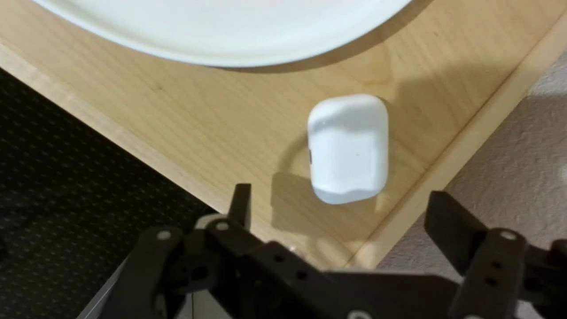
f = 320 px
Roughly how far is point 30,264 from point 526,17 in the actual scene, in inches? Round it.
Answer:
46 inches
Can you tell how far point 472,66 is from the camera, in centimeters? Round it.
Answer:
20 centimeters or so.
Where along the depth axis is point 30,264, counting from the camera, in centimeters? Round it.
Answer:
About 90 centimeters.
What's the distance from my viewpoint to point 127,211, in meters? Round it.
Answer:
The depth is 0.93 meters.
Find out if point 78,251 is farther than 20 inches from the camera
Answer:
yes
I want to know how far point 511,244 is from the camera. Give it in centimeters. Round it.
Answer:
Roughly 11 centimeters from the viewpoint.
